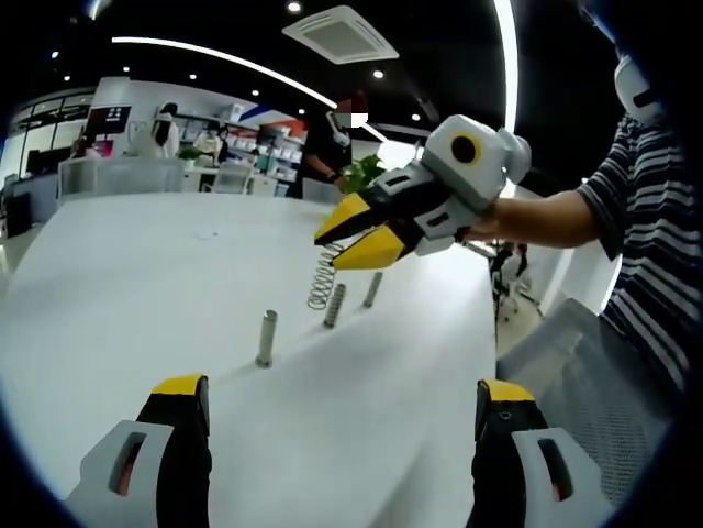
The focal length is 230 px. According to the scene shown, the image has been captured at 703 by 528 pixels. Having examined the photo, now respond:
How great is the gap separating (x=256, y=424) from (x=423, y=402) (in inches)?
6.37

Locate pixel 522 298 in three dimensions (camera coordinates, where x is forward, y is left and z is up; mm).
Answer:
(4010, -3799, -563)

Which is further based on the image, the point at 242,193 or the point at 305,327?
the point at 242,193

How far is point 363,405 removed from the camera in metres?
0.186

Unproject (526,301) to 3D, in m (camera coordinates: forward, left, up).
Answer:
(3.912, -3.860, -0.629)

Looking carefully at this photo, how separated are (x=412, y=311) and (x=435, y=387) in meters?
0.179

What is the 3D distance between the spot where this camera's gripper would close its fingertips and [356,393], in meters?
0.099

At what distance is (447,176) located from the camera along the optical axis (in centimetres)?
17.8

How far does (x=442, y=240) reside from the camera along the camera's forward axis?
0.169 metres

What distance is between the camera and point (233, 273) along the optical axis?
33.4 centimetres

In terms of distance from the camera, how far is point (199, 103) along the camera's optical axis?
303.2 centimetres

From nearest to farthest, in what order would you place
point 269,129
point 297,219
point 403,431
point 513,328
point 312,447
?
1. point 312,447
2. point 403,431
3. point 297,219
4. point 513,328
5. point 269,129

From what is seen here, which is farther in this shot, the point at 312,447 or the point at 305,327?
the point at 305,327

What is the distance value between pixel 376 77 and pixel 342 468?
4319 mm

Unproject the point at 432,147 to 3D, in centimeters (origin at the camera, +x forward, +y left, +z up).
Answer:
(17.2, -7.3, 10.8)

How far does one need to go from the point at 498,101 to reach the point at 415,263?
3.414m

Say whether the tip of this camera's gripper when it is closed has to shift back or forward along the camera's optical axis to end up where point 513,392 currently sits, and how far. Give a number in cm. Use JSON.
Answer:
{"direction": "back", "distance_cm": 3.9}

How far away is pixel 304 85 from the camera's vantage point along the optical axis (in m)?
3.380

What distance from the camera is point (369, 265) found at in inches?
6.21

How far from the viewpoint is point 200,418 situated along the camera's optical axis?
6.4 cm

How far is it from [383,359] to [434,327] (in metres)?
0.149

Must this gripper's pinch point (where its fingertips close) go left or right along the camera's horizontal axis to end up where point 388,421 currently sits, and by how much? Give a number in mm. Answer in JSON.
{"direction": "right", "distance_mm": 32}

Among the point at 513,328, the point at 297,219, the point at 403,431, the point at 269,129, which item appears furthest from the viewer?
the point at 269,129

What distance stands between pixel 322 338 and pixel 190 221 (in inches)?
19.07

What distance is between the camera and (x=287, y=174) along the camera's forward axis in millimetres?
4577

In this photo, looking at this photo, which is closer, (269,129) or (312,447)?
(312,447)

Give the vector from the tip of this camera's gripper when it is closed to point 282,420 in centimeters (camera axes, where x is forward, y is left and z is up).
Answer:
(3.3, 5.4, -5.6)
